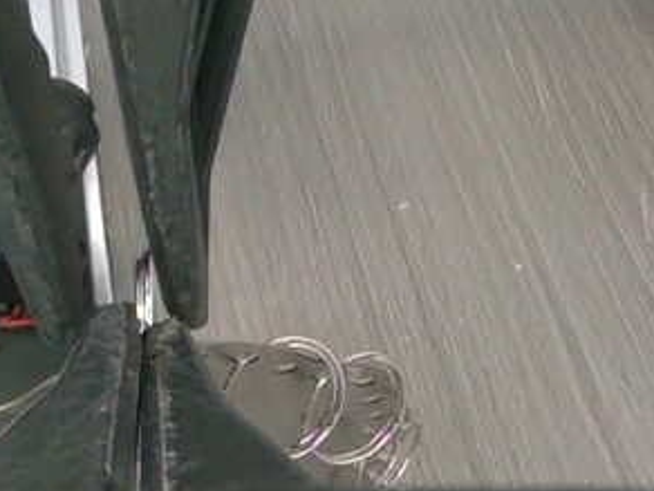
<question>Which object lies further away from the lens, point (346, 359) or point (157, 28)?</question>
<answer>Point (346, 359)</answer>
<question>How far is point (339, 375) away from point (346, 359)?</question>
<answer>12 millimeters</answer>
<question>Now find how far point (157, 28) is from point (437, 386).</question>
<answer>391 millimeters</answer>
